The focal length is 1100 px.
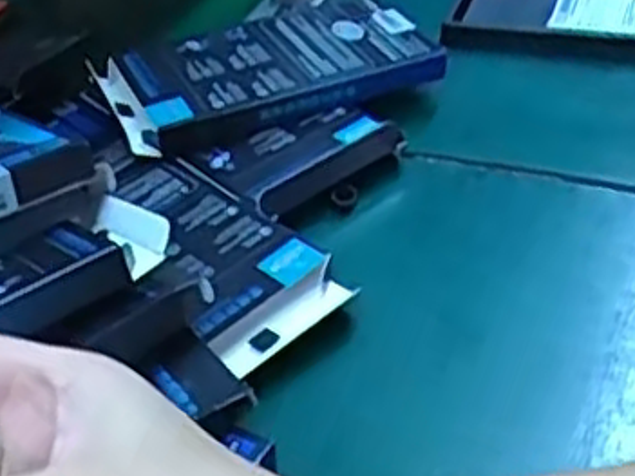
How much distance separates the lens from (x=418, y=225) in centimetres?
53.5

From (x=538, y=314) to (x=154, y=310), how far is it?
0.547ft

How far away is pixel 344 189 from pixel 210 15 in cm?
117.1

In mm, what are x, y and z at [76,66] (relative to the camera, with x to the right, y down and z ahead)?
(-143, -102, 651)

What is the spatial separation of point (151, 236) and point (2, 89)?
213mm

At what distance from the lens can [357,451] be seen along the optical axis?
1.461ft

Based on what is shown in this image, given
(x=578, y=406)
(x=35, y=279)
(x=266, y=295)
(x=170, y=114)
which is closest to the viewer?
(x=35, y=279)

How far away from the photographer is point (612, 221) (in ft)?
1.741

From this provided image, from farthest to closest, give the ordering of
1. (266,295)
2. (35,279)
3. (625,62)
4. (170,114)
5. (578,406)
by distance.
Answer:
(625,62), (170,114), (266,295), (578,406), (35,279)

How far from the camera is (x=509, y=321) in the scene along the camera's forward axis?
48.0 cm

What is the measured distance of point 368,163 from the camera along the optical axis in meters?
0.566

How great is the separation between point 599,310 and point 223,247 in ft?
0.553

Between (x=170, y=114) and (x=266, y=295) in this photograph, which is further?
(x=170, y=114)

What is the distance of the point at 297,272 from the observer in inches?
19.48

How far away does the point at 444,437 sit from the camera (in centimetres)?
45.1

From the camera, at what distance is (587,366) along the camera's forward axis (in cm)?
45.3

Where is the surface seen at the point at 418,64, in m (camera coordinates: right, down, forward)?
(0.056, -0.096, 0.613)

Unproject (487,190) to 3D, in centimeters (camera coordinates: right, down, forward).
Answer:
(8.5, -2.4, 55.7)

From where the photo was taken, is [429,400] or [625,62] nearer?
[429,400]

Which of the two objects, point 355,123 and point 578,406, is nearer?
point 578,406

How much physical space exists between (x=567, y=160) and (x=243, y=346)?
20.2cm

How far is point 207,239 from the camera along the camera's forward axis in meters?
0.515

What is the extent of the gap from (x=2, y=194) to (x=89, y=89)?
230mm
